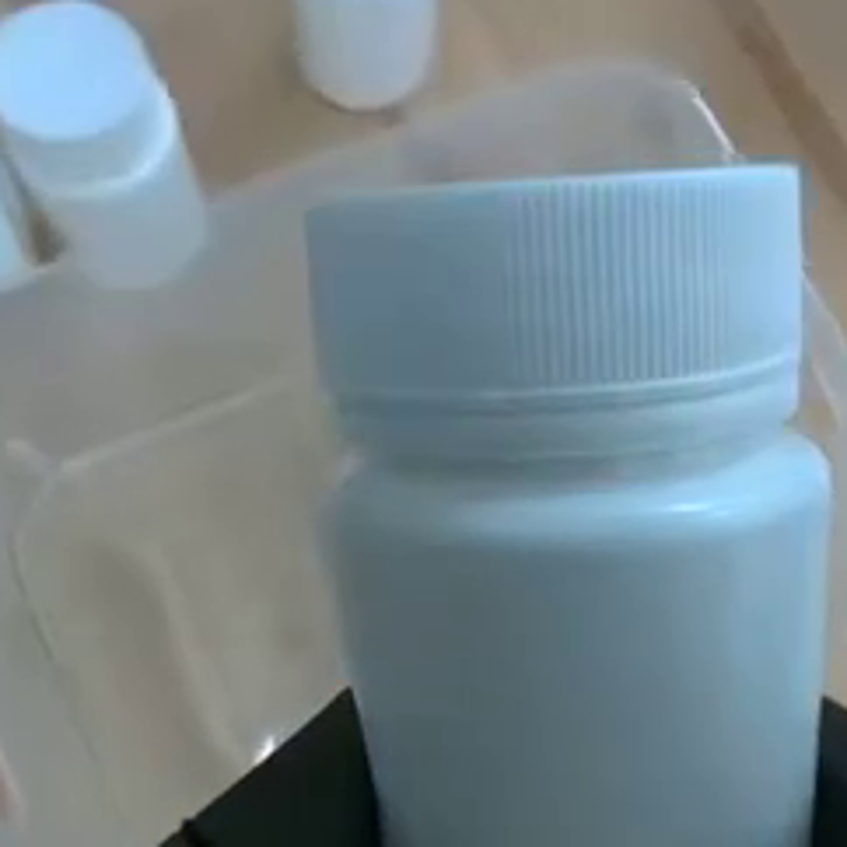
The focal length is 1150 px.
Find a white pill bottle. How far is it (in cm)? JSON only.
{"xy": [579, 512], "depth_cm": 7.5}
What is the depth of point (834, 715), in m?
0.10
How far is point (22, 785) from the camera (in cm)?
28.1
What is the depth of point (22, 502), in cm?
29.7
